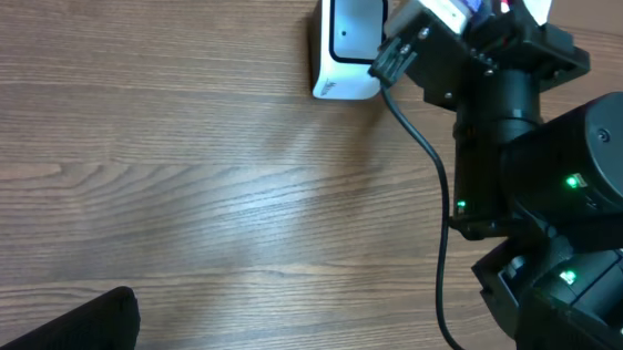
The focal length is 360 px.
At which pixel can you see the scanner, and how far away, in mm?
(346,41), 422 mm

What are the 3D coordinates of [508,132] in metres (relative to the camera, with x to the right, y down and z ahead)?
(0.130, -0.028, 0.234)

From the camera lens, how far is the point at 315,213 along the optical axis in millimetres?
455

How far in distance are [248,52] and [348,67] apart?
13.3 centimetres

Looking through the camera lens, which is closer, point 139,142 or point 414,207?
point 139,142

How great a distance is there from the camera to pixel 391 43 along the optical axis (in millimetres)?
240

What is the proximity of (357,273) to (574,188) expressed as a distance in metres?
0.316

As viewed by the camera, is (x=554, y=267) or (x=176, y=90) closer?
(x=554, y=267)

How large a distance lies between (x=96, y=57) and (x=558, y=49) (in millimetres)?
449

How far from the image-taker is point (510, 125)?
0.235 m

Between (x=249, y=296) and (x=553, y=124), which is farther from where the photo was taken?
(x=249, y=296)

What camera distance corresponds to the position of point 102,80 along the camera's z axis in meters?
0.414

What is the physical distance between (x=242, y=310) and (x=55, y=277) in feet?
0.637

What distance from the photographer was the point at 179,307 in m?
0.397

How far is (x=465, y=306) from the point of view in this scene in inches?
19.35

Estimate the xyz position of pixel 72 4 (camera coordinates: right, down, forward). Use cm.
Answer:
(-27.3, -19.4, 41.8)

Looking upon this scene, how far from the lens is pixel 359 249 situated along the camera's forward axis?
0.463m

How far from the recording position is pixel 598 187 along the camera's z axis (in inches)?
6.39
